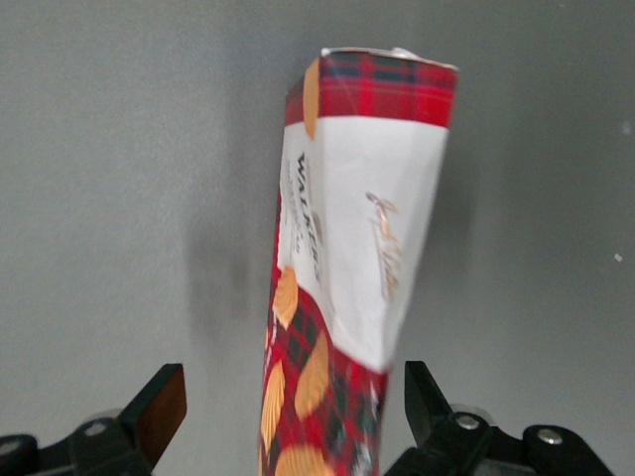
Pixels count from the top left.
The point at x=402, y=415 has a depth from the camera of 26.7 centimetres.
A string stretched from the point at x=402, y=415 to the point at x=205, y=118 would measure 22.9 centimetres.
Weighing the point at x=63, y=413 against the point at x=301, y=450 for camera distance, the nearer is the point at x=301, y=450.
